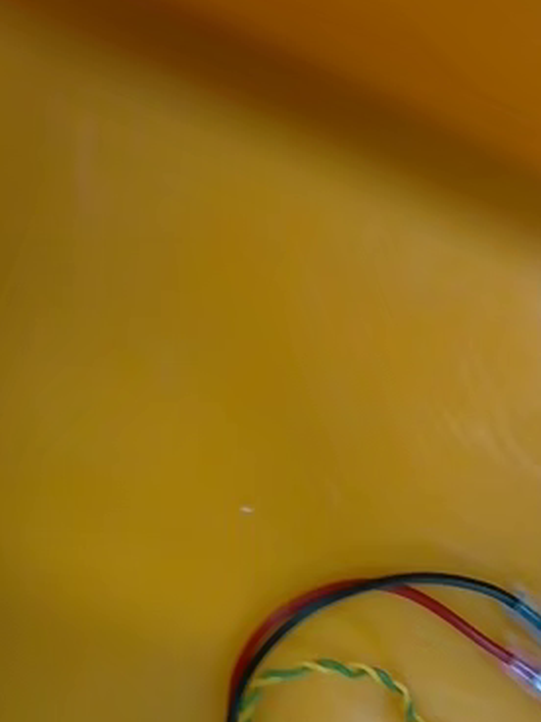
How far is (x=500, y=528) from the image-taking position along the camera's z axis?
0.421 ft

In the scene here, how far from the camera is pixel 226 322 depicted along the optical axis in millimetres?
122

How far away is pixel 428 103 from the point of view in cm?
11.9

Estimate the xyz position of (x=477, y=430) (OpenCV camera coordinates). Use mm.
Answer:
(33, 11, 126)

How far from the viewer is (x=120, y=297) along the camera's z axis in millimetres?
120

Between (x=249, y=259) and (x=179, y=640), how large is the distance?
0.215 ft

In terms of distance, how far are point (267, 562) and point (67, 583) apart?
0.03 metres

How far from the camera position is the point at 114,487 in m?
0.12

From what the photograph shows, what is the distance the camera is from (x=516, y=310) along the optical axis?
0.404 ft

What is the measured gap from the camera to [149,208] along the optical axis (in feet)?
0.39

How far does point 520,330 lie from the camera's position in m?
0.12

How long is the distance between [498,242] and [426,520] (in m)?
0.04

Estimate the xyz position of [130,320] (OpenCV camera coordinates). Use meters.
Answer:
(-0.022, -0.006, 0.121)

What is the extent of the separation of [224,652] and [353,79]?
0.09 metres

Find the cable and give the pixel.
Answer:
(391, 685)
